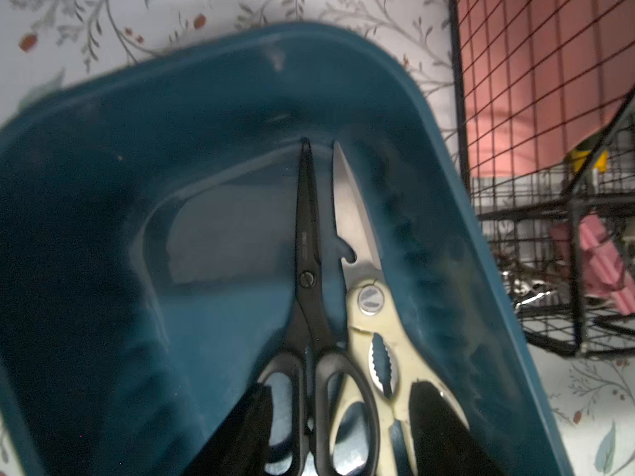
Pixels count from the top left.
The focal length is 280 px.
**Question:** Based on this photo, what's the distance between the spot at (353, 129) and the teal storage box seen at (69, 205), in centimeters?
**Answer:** 12.9 centimeters

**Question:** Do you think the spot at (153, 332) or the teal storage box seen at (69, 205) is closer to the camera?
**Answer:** the teal storage box seen at (69, 205)

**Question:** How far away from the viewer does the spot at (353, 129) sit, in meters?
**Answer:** 0.146 meters

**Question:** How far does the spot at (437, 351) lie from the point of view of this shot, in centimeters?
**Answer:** 15.8 centimeters

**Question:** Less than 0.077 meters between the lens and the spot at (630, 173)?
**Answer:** nope

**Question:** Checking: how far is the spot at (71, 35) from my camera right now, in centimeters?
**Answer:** 16.3 centimeters

